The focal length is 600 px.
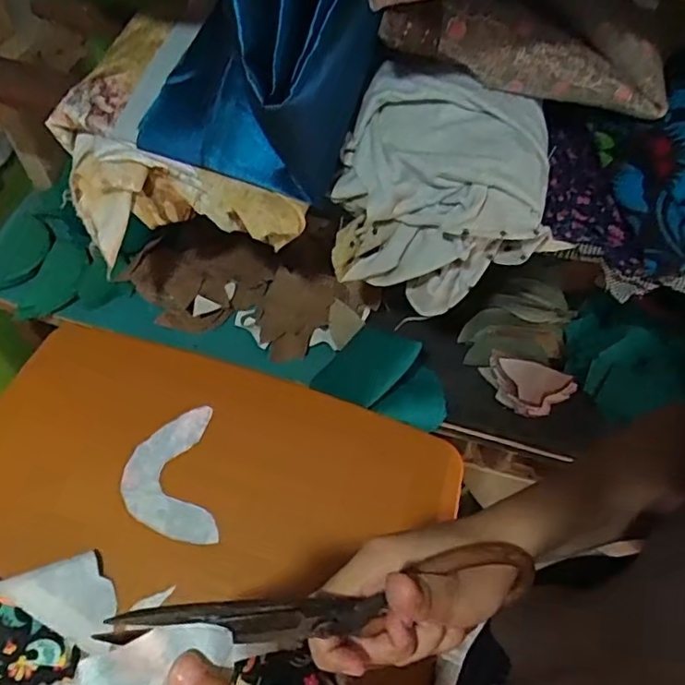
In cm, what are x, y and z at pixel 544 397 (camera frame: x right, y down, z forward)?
(24.1, 6.6, 71.7)

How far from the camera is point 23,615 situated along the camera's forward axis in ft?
1.62

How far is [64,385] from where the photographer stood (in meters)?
0.59

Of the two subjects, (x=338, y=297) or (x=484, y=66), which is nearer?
(x=484, y=66)

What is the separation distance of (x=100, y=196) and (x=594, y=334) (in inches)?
23.53

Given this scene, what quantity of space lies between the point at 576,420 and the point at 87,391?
552 millimetres

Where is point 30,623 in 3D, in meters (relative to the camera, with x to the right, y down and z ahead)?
(-0.256, 0.231, 0.492)

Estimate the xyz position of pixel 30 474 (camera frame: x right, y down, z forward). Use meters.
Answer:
(-0.291, 0.124, 0.559)

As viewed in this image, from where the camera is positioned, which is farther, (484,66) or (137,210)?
(137,210)

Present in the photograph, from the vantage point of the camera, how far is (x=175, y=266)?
0.79 meters

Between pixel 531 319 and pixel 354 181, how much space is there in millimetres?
331

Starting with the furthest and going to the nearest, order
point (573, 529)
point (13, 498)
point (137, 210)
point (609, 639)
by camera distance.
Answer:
1. point (137, 210)
2. point (13, 498)
3. point (573, 529)
4. point (609, 639)

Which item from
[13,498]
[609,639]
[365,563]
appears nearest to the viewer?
[609,639]

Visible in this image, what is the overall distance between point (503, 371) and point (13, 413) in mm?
539

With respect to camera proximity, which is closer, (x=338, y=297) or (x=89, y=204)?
(x=89, y=204)

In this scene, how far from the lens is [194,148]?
0.54m

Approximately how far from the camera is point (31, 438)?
1.877 ft

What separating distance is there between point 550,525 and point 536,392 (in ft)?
1.37

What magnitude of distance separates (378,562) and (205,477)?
1.066 feet

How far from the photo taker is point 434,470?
591mm

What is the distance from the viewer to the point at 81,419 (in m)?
0.59

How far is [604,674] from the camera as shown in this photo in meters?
0.24

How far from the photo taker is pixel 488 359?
2.501 ft
